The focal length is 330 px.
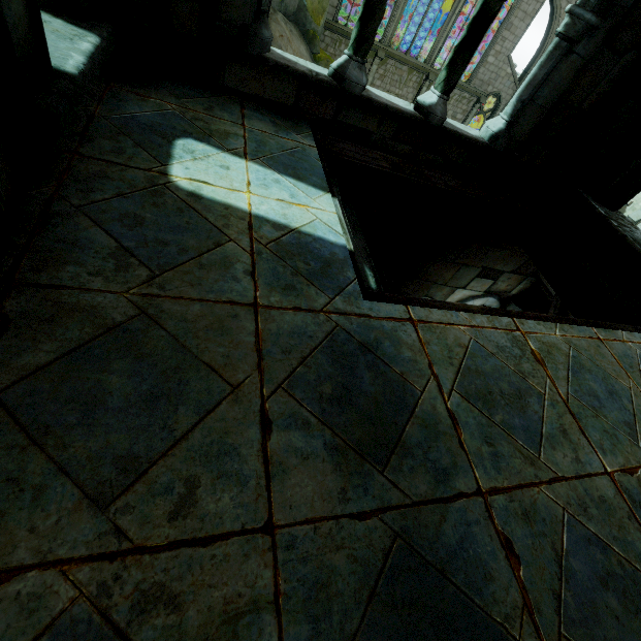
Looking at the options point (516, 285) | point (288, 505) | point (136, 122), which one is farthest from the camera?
point (516, 285)

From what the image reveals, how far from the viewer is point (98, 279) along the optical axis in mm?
1411

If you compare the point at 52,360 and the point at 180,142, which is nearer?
the point at 52,360

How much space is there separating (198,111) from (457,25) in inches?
1684

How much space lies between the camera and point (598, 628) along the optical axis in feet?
4.14

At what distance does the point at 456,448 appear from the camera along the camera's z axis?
153cm

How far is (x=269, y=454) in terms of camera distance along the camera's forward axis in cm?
122

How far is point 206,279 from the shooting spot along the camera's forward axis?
1.62 m

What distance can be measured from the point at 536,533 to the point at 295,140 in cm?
310

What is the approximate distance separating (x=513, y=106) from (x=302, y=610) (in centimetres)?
462

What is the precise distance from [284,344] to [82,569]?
0.98 meters

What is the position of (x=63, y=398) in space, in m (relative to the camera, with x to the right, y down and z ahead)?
(-0.85, 0.26, 1.10)

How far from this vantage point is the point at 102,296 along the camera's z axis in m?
1.37

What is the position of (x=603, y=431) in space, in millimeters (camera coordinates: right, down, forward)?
(1717, 678, 1984)

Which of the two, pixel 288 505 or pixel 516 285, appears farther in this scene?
pixel 516 285

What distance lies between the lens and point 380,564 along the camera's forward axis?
1.13 metres

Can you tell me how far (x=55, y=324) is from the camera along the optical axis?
1235 mm

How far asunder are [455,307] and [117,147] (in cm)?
237

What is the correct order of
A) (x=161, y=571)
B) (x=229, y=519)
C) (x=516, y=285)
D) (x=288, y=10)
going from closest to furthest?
(x=161, y=571) → (x=229, y=519) → (x=516, y=285) → (x=288, y=10)

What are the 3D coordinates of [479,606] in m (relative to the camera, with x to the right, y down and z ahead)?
(0.57, 1.02, 1.16)

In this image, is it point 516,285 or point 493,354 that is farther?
point 516,285

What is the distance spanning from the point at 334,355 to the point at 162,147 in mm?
1760

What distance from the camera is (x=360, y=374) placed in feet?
5.25
